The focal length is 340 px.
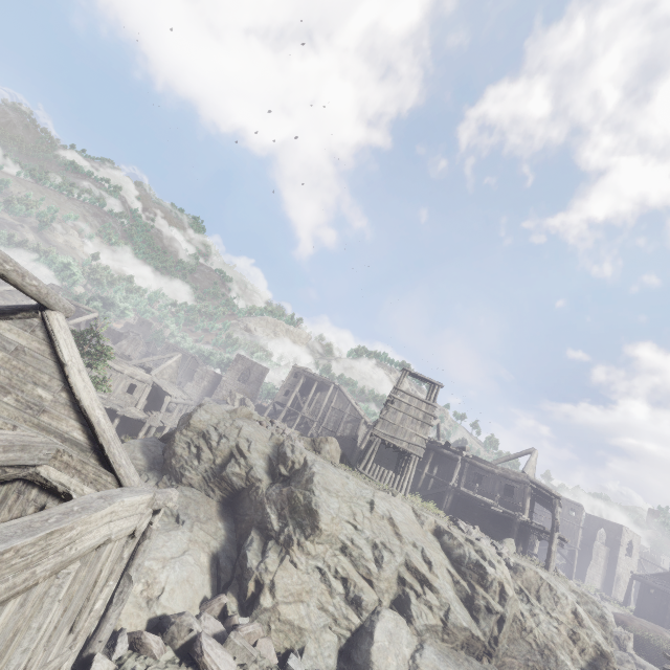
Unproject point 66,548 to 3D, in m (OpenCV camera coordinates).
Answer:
(-3.87, 3.07, 4.82)

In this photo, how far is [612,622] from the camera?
31.1m

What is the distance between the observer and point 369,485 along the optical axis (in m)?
18.8

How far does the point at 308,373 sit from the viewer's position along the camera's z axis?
4662 cm

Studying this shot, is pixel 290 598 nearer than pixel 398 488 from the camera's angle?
Yes

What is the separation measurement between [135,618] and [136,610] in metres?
0.18

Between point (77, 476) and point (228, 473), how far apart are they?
9460mm

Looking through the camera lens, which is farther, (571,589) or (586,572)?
(586,572)

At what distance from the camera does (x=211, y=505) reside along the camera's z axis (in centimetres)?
1577

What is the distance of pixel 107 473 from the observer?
7.22 metres

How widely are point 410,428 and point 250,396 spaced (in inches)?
1488

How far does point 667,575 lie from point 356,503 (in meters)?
55.6

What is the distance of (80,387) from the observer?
7703 millimetres

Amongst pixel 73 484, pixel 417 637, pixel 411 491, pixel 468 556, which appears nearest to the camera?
pixel 73 484

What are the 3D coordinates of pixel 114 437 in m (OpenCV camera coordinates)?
(-4.97, 2.30, 7.56)

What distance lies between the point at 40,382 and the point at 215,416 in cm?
1129

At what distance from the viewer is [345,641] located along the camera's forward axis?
12016 mm

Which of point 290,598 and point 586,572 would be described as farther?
point 586,572

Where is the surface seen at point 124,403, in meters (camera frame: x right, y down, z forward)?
(-18.34, 5.96, 29.12)

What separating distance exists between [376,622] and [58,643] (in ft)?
33.7

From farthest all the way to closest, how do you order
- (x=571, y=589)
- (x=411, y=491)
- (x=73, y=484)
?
(x=411, y=491) → (x=571, y=589) → (x=73, y=484)

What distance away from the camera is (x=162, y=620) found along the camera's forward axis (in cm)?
976

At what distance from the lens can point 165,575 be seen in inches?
437
